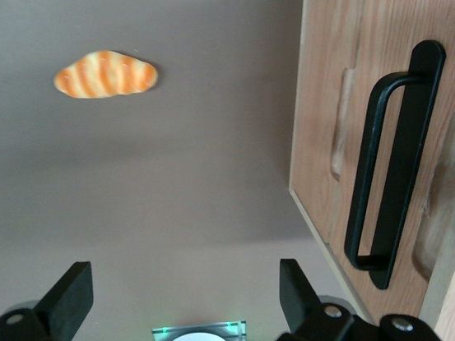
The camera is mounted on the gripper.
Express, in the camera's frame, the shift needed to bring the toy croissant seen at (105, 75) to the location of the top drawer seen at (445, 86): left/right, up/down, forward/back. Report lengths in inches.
right 11.2 in / down 2.3 in / back 8.8 in
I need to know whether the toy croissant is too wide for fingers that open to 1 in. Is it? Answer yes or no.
yes
